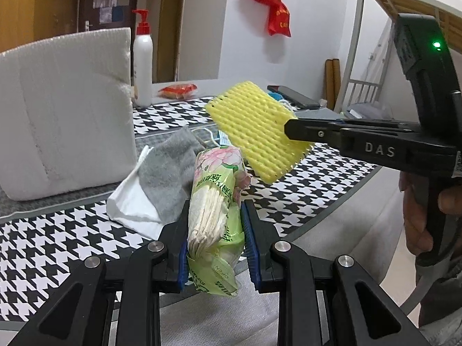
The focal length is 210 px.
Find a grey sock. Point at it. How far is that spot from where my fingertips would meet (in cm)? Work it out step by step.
Where the fingertips would meet: pixel (217, 206), depth: about 13.1 cm
Grey sock: pixel (165, 173), depth: about 21.6 cm
Forward = object depth - fingertip depth = 21.6 - 13.1 = 8.5 cm
Right of the fingertips: about -5.4 cm
Down from the fingertips: about -1.2 cm
Total distance = sqrt(forward^2 + right^2 + down^2) = sqrt(8.5^2 + (-5.4)^2 + (-1.2)^2) = 10.1 cm
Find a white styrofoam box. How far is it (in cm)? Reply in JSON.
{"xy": [52, 103], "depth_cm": 14.1}
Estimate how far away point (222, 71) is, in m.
1.472
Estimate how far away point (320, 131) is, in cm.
15.7
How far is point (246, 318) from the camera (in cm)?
11.6
